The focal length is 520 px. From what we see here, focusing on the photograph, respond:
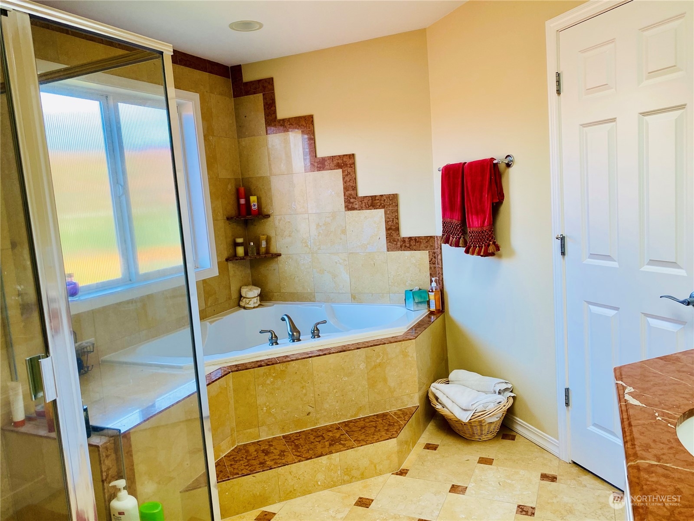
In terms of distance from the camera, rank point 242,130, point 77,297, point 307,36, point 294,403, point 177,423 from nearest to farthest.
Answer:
point 77,297 → point 177,423 → point 294,403 → point 307,36 → point 242,130

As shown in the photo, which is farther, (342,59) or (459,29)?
(342,59)

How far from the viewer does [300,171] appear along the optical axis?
12.0 ft

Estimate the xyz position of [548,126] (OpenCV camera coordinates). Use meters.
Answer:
(0.94, -0.62, 2.42)

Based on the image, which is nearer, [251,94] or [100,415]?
[100,415]

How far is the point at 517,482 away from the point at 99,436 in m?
1.84

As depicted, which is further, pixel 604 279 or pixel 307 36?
pixel 307 36

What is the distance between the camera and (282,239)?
379 cm

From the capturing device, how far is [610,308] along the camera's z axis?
2209 millimetres

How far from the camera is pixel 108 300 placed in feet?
4.77

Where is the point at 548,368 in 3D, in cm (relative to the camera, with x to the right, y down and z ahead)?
(102, 54, 262)

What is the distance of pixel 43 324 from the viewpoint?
1.22m

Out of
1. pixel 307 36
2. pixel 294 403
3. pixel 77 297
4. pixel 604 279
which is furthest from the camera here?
pixel 307 36

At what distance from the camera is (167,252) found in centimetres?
162

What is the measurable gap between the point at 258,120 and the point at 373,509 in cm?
266

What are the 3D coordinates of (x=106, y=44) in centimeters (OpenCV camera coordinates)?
(-65, -59, 141)

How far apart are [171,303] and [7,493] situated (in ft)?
2.08

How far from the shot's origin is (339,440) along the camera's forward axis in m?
2.55

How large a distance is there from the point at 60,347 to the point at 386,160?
2.54m

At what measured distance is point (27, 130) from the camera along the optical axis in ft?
3.93

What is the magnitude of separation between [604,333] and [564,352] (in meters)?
0.28

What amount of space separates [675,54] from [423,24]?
166 centimetres

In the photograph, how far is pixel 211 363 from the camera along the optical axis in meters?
2.60
